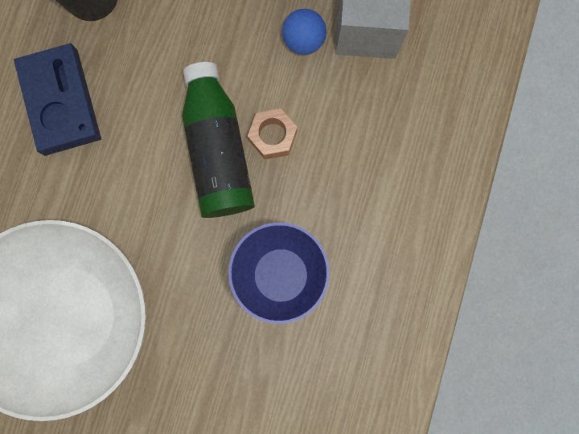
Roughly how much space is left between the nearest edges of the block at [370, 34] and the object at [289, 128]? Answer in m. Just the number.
0.076

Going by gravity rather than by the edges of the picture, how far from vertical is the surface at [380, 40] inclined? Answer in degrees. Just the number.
0

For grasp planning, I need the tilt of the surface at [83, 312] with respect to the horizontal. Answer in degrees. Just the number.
0

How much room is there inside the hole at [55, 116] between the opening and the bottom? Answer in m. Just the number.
0.005

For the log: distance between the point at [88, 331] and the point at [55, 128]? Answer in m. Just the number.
0.183

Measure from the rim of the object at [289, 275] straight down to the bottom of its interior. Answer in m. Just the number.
0.092

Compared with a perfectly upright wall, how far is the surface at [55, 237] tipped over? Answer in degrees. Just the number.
40

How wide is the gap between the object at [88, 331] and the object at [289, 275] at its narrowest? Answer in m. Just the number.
0.078

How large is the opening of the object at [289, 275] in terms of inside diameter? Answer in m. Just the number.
0.070

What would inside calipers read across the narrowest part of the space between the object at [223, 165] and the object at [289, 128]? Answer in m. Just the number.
0.006

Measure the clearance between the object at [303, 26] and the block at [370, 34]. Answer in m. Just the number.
0.011

